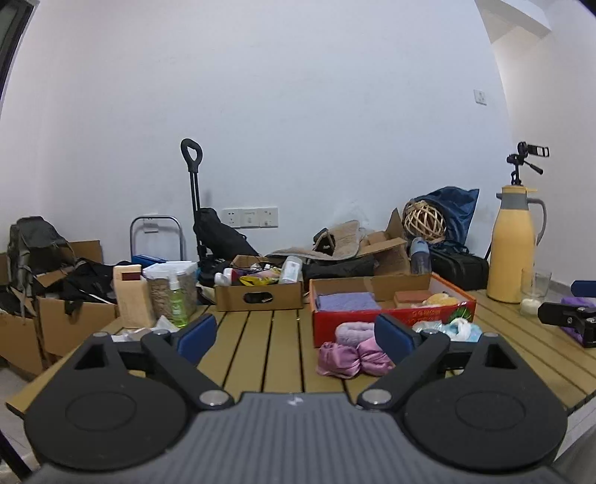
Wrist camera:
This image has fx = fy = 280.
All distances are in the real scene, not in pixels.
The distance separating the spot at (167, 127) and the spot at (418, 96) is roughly 126 cm.
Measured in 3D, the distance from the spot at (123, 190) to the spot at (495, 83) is 220 cm.
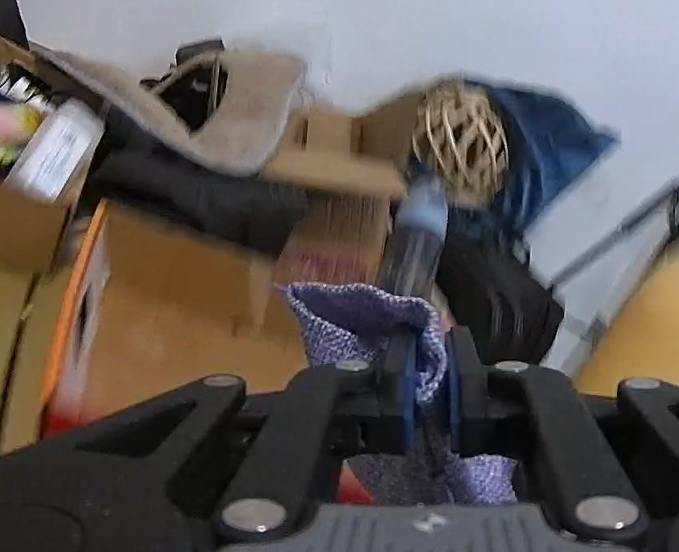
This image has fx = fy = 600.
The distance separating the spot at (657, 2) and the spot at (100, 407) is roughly 132 cm.
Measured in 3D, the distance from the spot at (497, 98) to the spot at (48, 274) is 80 cm.
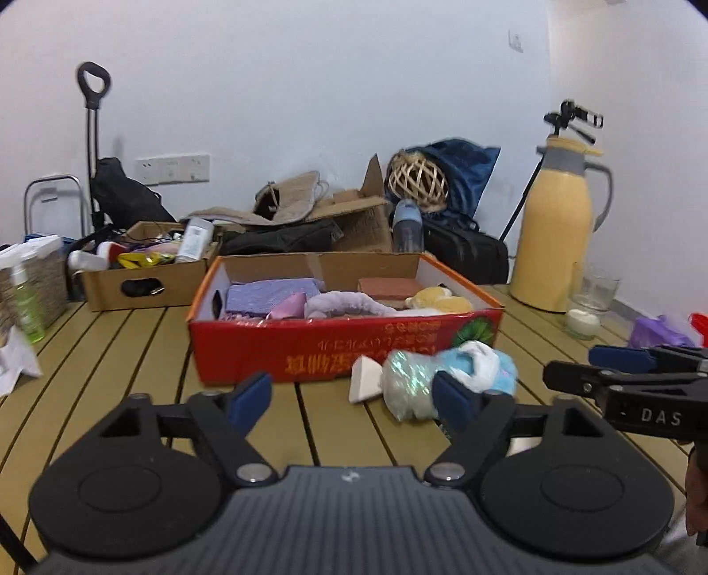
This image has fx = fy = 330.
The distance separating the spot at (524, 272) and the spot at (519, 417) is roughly 53 cm.
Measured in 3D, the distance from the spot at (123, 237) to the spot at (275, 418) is 53 cm.
